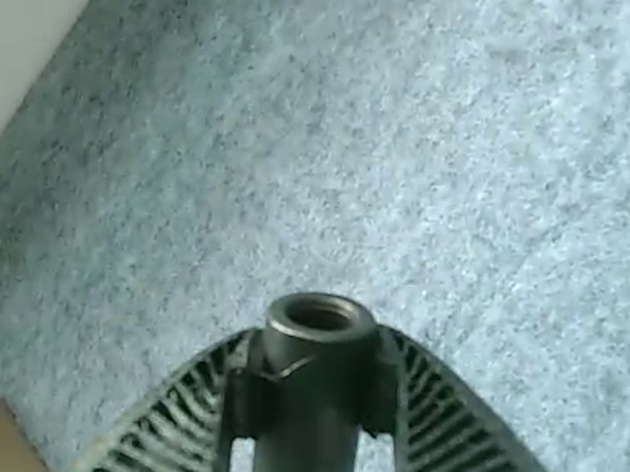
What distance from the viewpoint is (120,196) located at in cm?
31.6

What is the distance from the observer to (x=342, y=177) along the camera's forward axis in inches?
9.48

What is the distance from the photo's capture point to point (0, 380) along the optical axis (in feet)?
1.076

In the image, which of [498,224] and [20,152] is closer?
[498,224]

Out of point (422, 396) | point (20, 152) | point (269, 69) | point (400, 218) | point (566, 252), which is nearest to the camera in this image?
point (422, 396)

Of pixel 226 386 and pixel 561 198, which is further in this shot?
pixel 561 198

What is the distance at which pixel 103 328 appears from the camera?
11.60 inches

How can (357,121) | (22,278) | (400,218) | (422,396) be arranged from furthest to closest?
1. (22,278)
2. (357,121)
3. (400,218)
4. (422,396)

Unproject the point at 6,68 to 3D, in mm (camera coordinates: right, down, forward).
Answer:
(-169, -93, 392)

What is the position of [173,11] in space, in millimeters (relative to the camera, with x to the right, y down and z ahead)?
(-68, -109, 337)

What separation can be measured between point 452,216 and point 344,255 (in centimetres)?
4.0

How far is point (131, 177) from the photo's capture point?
1.038 ft

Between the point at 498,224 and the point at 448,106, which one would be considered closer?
the point at 498,224

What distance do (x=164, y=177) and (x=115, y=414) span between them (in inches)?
3.88

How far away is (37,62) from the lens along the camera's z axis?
1.305ft

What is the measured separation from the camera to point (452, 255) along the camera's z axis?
0.673 feet

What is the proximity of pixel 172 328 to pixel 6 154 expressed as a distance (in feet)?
0.613

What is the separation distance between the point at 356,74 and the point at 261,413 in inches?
6.35

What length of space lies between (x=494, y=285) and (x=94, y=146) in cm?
22.4

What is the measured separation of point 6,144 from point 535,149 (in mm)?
308

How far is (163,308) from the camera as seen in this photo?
276 mm

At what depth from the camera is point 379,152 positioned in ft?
0.766

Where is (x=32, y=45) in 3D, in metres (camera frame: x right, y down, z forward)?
(-0.156, -0.106, 0.393)
